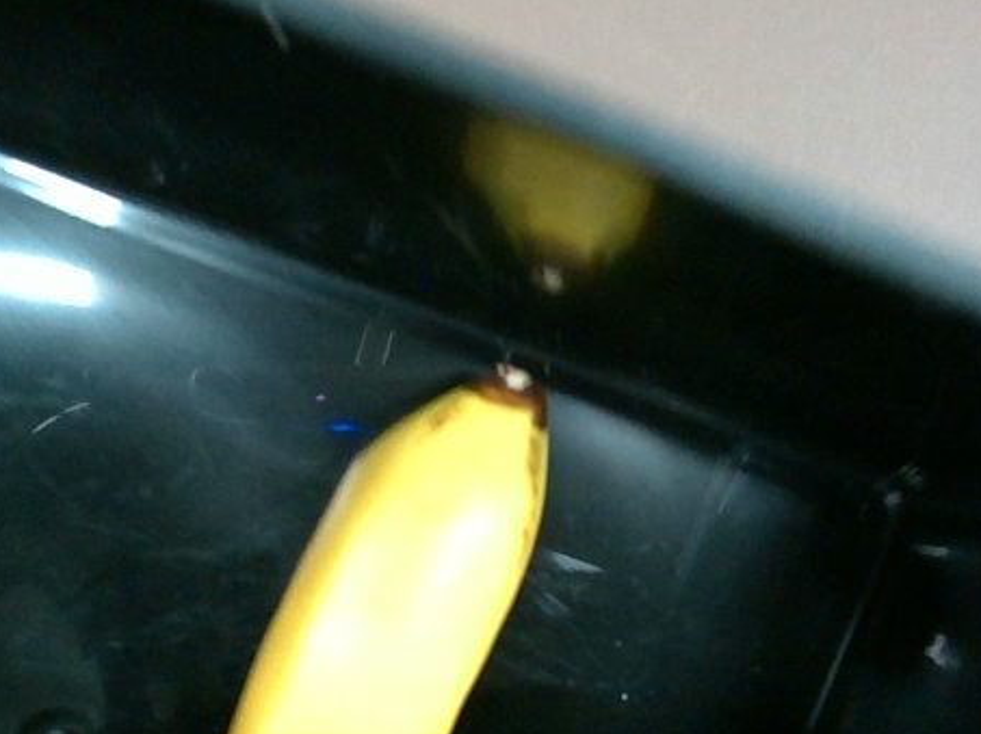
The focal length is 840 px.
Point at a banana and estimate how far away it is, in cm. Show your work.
Pixel: (397, 639)
Edges: (260, 644), (458, 719)
Span in the image = √((458 - 260)² + (719 - 644)²) = 212 px
Actual span ≈ 3.5 cm
Distance = focal length · actual span / span in the image = 840 · 3.5 / 212 = 13.9 cm
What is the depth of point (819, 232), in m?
0.077
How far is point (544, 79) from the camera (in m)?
0.069
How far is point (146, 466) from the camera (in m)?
0.165
